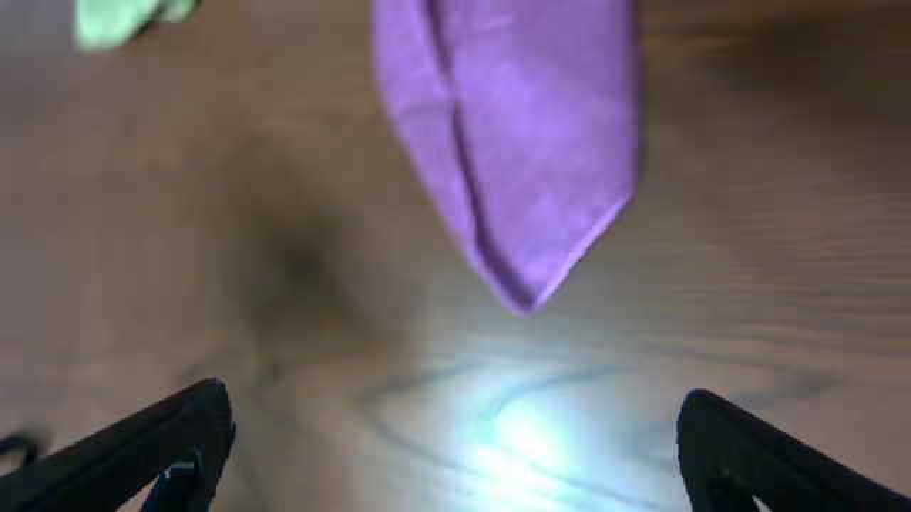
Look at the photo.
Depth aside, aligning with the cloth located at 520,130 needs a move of 4 centimeters to the right and 2 centimeters up.
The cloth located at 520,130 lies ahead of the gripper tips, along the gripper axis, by 23 centimeters.
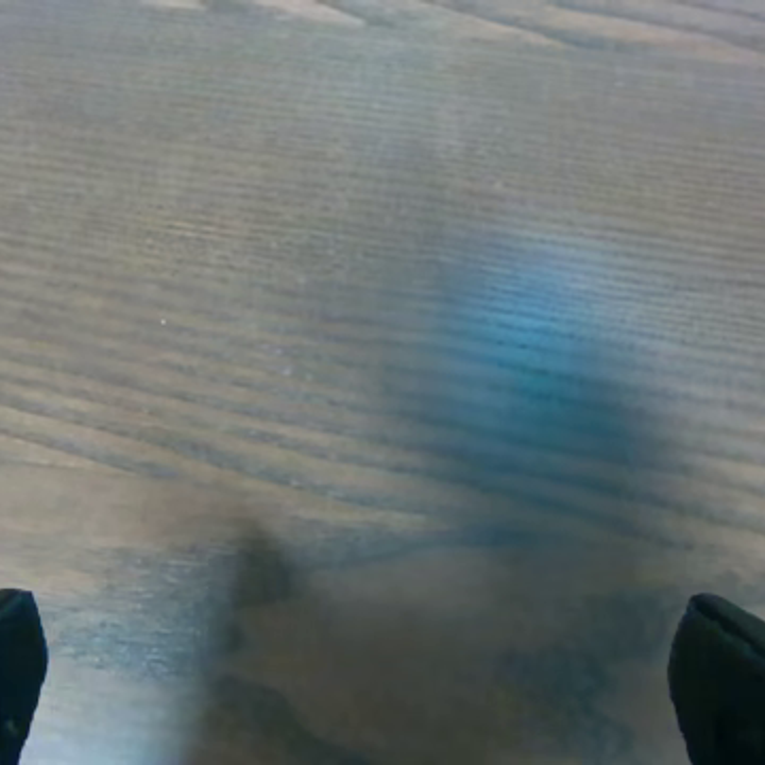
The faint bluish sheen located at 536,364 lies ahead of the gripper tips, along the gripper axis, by 11 centimeters.
